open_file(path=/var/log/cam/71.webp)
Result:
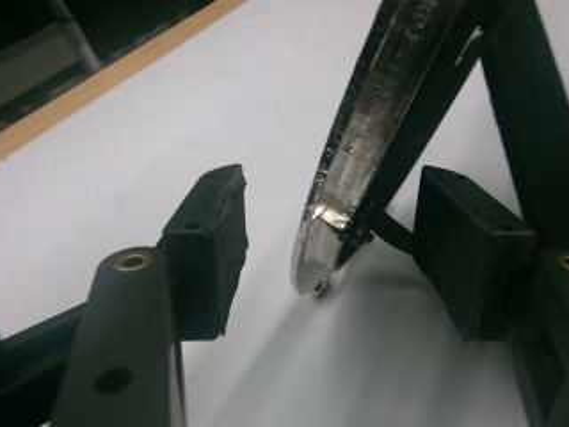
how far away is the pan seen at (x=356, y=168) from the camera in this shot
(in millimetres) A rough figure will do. 90
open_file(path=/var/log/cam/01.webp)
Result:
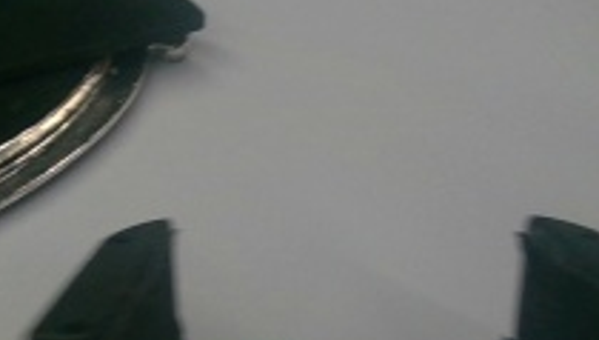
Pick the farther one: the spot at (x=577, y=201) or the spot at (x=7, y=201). spot at (x=577, y=201)
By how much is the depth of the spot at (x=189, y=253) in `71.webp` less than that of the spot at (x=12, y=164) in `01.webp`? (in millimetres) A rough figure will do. 89
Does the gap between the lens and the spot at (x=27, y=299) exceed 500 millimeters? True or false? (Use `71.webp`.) false
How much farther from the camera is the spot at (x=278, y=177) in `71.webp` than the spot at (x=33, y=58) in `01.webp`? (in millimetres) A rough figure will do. 48
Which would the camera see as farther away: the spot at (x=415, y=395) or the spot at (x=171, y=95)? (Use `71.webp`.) spot at (x=171, y=95)
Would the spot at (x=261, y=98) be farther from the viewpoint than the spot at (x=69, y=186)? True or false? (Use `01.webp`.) true
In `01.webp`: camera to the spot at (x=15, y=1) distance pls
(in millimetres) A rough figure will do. 212
